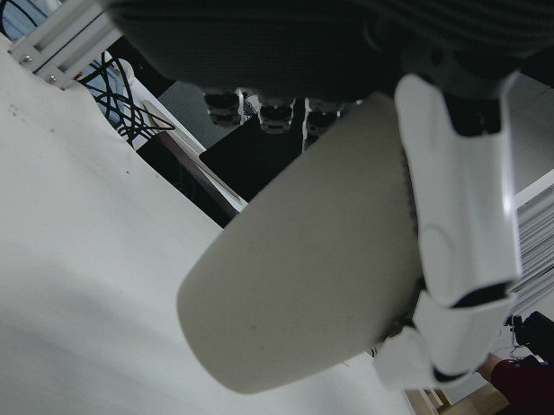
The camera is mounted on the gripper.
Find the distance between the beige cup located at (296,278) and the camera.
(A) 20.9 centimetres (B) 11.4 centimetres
B
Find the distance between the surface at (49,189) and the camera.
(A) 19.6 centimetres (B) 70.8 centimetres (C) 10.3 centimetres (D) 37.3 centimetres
D
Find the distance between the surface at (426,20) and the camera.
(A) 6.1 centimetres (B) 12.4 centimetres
A
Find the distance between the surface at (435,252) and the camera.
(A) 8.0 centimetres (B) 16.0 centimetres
A
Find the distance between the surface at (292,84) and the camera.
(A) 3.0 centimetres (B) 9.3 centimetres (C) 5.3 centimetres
B
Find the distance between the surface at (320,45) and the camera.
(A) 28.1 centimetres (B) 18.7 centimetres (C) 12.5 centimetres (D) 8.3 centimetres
D
